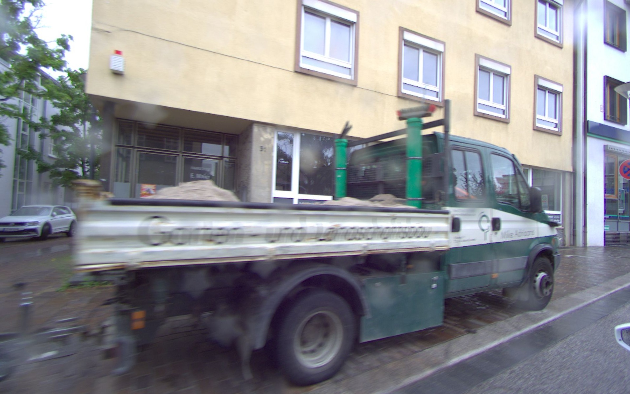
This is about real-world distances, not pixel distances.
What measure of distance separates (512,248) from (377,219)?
8.45 feet

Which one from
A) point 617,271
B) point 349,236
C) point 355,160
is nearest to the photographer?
point 349,236

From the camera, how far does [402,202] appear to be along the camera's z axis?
11.6 ft

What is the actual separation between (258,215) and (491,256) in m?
3.09

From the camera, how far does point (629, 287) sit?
19.1 ft

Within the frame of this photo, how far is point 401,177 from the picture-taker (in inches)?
151

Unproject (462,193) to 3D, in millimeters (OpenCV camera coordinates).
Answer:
(1736, -70, 3868)

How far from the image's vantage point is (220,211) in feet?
7.16

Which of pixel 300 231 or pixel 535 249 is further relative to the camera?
pixel 535 249

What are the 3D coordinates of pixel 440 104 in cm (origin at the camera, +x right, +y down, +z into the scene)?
(132, -98, 347)

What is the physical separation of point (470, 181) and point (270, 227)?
2848mm

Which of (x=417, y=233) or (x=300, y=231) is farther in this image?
(x=417, y=233)

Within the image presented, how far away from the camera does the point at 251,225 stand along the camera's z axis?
89.2 inches

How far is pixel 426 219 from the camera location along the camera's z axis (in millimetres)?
3229

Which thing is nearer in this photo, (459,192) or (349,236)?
(349,236)

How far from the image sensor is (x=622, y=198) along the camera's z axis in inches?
560

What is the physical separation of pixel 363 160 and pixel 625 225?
16124 millimetres

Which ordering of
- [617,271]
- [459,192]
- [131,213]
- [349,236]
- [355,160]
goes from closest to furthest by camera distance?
[131,213], [349,236], [459,192], [355,160], [617,271]

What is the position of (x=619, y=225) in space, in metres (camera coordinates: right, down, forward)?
(13.11, 1.08, 14.05)

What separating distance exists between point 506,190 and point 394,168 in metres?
1.52

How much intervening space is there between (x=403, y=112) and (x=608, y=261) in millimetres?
8225

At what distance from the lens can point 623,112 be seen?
46.8ft

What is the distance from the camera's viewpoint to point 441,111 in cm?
335
